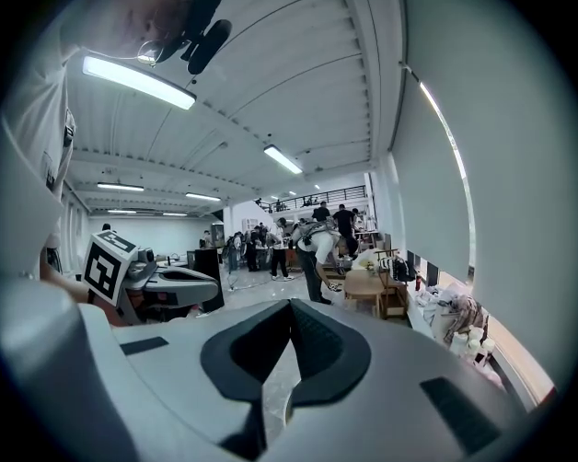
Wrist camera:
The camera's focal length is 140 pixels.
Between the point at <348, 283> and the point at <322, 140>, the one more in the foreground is the point at <348, 283>.
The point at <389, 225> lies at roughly 237 cm from the camera.
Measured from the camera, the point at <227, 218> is 463 cm away.
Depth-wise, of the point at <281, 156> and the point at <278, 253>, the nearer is the point at <281, 156>.
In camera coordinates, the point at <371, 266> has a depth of 197 cm.
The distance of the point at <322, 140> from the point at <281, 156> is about 91 cm.
